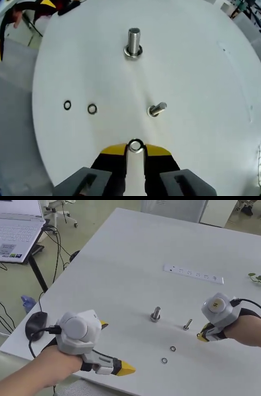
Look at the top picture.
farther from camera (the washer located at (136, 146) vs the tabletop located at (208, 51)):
tabletop
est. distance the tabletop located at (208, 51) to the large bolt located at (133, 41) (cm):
22.2
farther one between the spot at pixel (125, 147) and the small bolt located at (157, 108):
small bolt located at (157, 108)
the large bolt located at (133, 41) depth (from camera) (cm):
15.6
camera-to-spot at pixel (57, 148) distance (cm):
15.5
